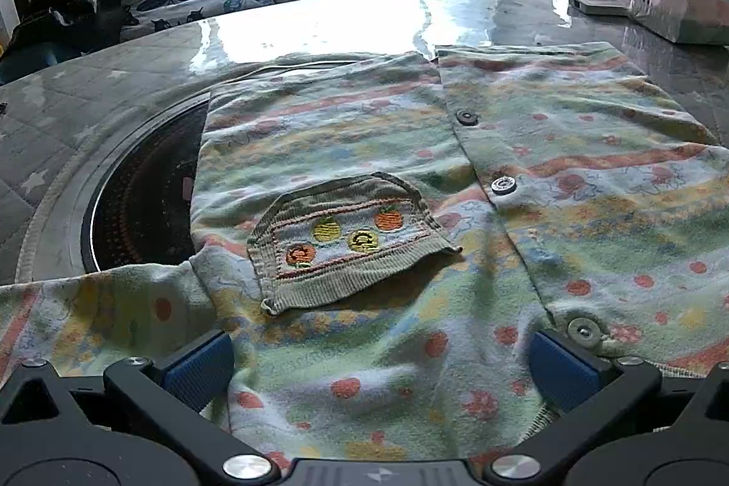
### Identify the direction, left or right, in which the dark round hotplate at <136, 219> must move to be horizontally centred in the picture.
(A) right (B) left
A

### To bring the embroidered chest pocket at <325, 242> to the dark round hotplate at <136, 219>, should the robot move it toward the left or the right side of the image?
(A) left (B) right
A

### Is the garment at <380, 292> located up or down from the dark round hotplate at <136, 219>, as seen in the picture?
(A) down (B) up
A

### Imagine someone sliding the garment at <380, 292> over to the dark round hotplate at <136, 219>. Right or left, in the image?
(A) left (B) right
A

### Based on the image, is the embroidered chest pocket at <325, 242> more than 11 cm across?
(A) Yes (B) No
B

